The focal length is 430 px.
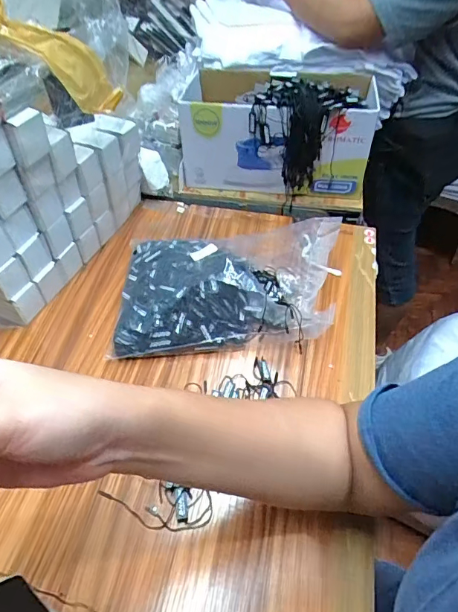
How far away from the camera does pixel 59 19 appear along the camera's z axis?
0.52 m

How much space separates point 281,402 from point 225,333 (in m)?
0.18

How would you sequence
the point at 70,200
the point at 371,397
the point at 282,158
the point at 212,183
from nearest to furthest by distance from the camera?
1. the point at 371,397
2. the point at 70,200
3. the point at 282,158
4. the point at 212,183

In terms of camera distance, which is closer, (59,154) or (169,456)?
(169,456)

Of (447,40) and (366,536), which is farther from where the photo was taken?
(447,40)

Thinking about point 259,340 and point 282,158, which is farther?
point 282,158

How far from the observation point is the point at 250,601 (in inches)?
13.60

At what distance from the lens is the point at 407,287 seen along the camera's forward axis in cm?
122.2

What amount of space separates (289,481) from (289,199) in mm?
479

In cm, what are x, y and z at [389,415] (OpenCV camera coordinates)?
(10.9, 7.4, 29.5)

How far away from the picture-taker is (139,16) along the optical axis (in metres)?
1.03

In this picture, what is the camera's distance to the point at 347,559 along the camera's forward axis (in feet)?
1.19

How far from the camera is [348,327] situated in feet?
1.74

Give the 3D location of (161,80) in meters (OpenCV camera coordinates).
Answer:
(-0.098, -0.329, 0.635)

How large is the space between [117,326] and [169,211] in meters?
0.25

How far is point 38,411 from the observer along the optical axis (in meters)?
0.19

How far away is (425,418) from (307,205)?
462 mm

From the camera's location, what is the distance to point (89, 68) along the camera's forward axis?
45.8 centimetres

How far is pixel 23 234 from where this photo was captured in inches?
19.23

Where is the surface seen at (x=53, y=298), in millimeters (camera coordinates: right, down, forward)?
(-220, -9, 546)

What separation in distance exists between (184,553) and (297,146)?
0.51 metres

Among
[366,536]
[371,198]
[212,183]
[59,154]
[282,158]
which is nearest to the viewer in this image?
[366,536]

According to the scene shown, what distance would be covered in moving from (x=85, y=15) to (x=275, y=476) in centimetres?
53.2
